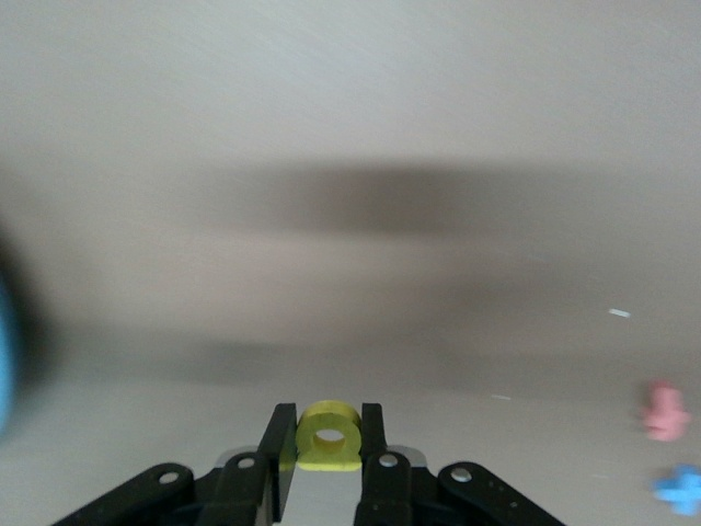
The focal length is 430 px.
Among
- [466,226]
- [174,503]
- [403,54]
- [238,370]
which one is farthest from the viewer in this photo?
[238,370]

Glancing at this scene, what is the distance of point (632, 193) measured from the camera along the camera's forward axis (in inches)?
7.39

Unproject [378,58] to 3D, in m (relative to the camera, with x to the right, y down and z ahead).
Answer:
(0.010, -0.085, 0.172)

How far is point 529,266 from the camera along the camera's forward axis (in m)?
0.20

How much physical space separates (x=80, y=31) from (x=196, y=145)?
0.06 metres

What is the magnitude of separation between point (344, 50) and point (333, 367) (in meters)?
0.15

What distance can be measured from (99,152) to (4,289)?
0.09 m

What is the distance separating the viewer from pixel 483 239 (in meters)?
0.20

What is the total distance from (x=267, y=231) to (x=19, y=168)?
0.380 feet

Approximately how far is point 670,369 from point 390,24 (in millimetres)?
217

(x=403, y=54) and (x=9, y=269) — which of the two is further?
(x=9, y=269)

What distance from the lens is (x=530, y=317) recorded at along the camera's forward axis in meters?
0.21

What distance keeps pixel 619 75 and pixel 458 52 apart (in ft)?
0.22

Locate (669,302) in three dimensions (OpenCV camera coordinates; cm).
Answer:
(15.4, 1.7, 20.5)

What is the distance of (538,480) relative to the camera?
245mm

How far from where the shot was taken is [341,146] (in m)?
0.18

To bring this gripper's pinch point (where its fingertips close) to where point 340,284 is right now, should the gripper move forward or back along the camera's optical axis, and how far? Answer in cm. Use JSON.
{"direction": "forward", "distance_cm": 4.2}

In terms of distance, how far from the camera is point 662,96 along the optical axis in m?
0.17

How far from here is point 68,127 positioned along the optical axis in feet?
0.61

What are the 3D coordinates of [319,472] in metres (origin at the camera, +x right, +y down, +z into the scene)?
(-0.020, 0.120, 0.247)

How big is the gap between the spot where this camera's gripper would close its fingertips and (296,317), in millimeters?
64

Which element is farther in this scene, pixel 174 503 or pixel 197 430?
pixel 197 430

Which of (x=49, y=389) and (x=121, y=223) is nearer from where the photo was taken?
(x=121, y=223)

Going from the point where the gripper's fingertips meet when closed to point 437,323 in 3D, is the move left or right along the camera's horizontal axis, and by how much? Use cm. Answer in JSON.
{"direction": "right", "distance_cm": 5.2}

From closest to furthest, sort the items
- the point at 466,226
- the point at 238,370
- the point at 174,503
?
the point at 174,503 < the point at 466,226 < the point at 238,370

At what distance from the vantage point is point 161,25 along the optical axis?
170 millimetres

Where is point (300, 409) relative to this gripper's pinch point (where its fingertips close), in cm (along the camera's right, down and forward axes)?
(-1.9, 1.5, 6.9)
